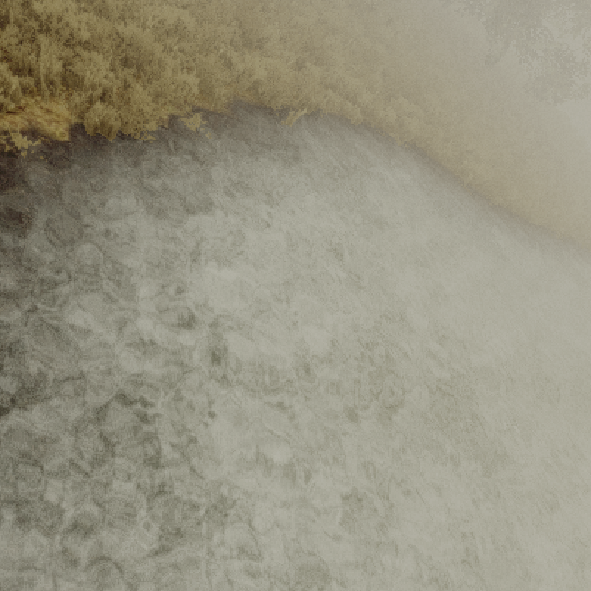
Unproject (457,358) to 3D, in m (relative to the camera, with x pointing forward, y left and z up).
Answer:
(8.67, -2.99, -1.21)

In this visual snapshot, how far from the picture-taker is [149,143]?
23.3ft

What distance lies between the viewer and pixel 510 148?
61.5 feet

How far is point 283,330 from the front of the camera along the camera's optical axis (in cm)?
644

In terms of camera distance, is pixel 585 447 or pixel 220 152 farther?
pixel 585 447

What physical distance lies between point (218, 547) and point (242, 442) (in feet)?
3.70

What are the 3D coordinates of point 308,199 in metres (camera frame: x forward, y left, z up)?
(8.92, -0.24, 1.69)

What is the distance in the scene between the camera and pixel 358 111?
12.0 m

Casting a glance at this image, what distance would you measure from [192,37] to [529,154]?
1593cm

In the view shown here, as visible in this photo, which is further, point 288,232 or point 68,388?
point 288,232

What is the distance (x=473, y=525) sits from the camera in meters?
6.22

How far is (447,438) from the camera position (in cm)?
707

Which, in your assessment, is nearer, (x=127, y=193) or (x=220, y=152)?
(x=127, y=193)

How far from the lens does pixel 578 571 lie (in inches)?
272

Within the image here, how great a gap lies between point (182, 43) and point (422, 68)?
40.4 feet

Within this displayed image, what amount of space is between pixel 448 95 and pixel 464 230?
7697mm

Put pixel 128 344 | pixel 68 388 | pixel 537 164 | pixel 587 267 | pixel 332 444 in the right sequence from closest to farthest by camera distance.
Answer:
1. pixel 68 388
2. pixel 128 344
3. pixel 332 444
4. pixel 587 267
5. pixel 537 164

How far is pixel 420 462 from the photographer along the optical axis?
21.0ft

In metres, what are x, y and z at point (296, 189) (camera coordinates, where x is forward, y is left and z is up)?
(8.88, -0.02, 1.87)

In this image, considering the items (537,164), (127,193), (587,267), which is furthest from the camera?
(537,164)

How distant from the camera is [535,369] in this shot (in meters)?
10.3

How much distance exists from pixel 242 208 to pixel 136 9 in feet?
12.6

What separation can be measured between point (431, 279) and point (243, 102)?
5.07 meters
